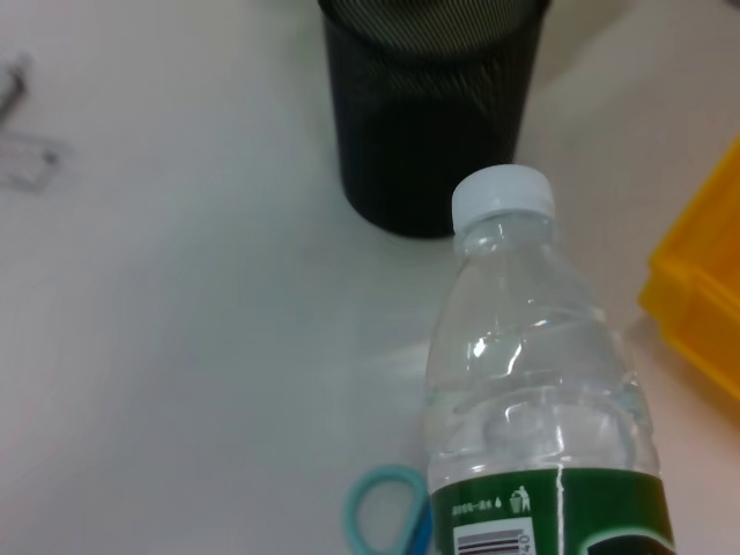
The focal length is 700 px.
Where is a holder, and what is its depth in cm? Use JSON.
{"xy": [428, 104], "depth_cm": 24.1}
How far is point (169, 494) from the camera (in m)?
0.254
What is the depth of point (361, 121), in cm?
26.6
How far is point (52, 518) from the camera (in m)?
0.250
